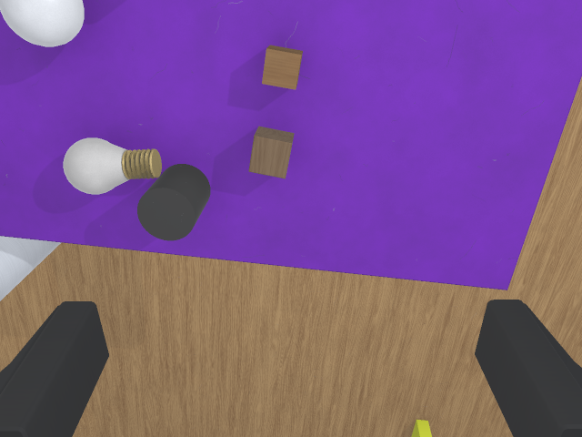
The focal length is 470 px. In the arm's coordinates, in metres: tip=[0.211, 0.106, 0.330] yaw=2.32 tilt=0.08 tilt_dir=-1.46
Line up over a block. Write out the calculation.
Block: pixel (282, 66)
Spot straight below the gripper: (315, 92)
Gap right in the picture ≈ -0.025 m
Gap up in the picture ≈ 0.023 m
Picture right, in the arm's axes = (cos(yaw), sin(yaw)) = (cos(2.32), sin(2.32)) = (-0.681, 0.732)
Picture up, in the arm's axes = (-sin(yaw), cos(yaw)) = (-0.732, -0.681)
Move = gap right · picture right + gap up · picture up = -0.025 · (-0.681, 0.732) + 0.023 · (-0.732, -0.681) = (0.000, -0.034) m
New position = tip + move = (0.211, 0.106) + (0.000, -0.034) = (0.211, 0.072) m
Length of the move = √(0.000² + (-0.034)²) = 0.034 m
Lined up already (within 0.02 m)? 0.034 ≥ 0.02, so no
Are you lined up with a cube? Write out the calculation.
Cube: pixel (271, 152)
Spot straight below the gripper: (315, 92)
Gap right in the picture ≈ -0.035 m
Gap up in the picture ≈ -0.043 m
Picture right, in the arm's axes = (cos(yaw), sin(yaw)) = (cos(2.32), sin(2.32)) = (-0.681, 0.732)
Picture up, in the arm's axes = (-sin(yaw), cos(yaw)) = (-0.732, -0.681)
Move = gap right · picture right + gap up · picture up = -0.035 · (-0.681, 0.732) + (-0.043) · (-0.732, -0.681) = (0.055, 0.004) m
New position = tip + move = (0.211, 0.106) + (0.055, 0.004) = (0.266, 0.110) m
Length of the move = √(0.055² + 0.004²) = 0.055 m
Lined up (within 0.02 m)? 0.055 ≥ 0.02, so no
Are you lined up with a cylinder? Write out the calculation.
Cylinder: pixel (174, 202)
Spot straight below the gripper: (315, 92)
Gap right in the picture ≈ -0.112 m
Gap up in the picture ≈ -0.078 m
Picture right, in the arm's axes = (cos(yaw), sin(yaw)) = (cos(2.32), sin(2.32)) = (-0.681, 0.732)
Picture up, in the arm's axes = (-sin(yaw), cos(yaw)) = (-0.732, -0.681)
Move = gap right · picture right + gap up · picture up = -0.112 · (-0.681, 0.732) + (-0.078) · (-0.732, -0.681) = (0.133, -0.029) m
New position = tip + move = (0.211, 0.106) + (0.133, -0.029) = (0.344, 0.077) m
Length of the move = √(0.133² + (-0.029)²) = 0.136 m
Lined up (within 0.02 m)? 0.136 ≥ 0.02, so no
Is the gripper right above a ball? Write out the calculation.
Ball: pixel (44, 20)
Spot straight below the gripper: (315, 92)
Gap right in the picture ≈ -0.191 m
Gap up in the picture ≈ 0.059 m
Picture right, in the arm's axes = (cos(yaw), sin(yaw)) = (cos(2.32), sin(2.32)) = (-0.681, 0.732)
Picture up, in the arm's axes = (-sin(yaw), cos(yaw)) = (-0.732, -0.681)
Move = gap right · picture right + gap up · picture up = -0.191 · (-0.681, 0.732) + 0.059 · (-0.732, -0.681) = (0.087, -0.180) m
New position = tip + move = (0.211, 0.106) + (0.087, -0.180) = (0.298, -0.074) m
Length of the move = √(0.087² + (-0.180)²) = 0.200 m
Lined up (within 0.02 m)? 0.200 ≥ 0.02, so no
